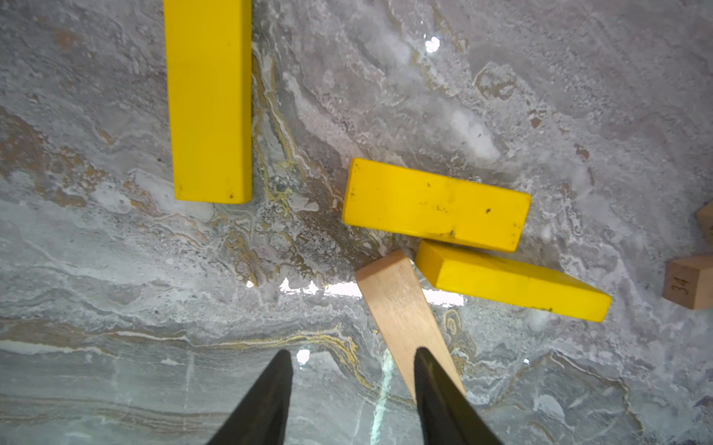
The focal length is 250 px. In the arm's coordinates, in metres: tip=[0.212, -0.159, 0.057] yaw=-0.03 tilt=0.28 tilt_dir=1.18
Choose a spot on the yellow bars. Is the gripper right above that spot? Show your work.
Yellow bars: at (435, 203)
Going straight down, the gripper lands at: (345, 295)
Error right in the image ≈ 0.042 m
Error up in the image ≈ 0.051 m
Image right, in the arm's axes = (cos(yaw), sin(yaw)) = (cos(-0.03), sin(-0.03)) = (1.000, -0.030)
Image up, in the arm's axes = (-sin(yaw), cos(yaw)) = (0.030, 1.000)
Move = error right × image right + error up × image up = 0.042 × (1.000, -0.030) + 0.051 × (0.030, 1.000) = (0.044, 0.050) m
Target = tip + move = (0.212, -0.159) + (0.044, 0.050) = (0.256, -0.109) m
Length of the move = √(0.044² + 0.050²) = 0.067 m
Lined up (within 0.02 m)? 0.067 ≥ 0.02, so no
